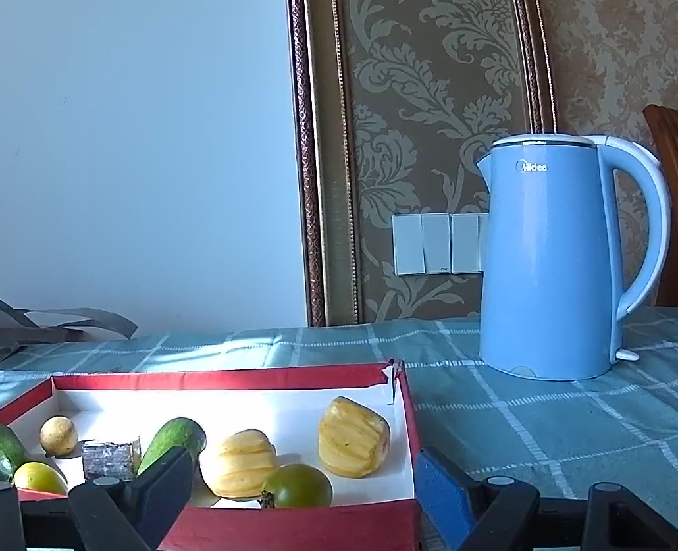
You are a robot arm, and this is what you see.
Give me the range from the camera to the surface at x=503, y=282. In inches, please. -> approx. 18.3 in
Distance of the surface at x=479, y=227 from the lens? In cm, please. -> approx. 72.6 cm
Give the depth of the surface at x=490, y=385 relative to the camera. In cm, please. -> approx. 42.7 cm
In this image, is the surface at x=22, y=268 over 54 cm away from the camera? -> yes
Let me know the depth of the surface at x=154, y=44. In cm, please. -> approx. 72.3 cm
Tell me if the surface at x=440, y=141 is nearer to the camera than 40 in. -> yes
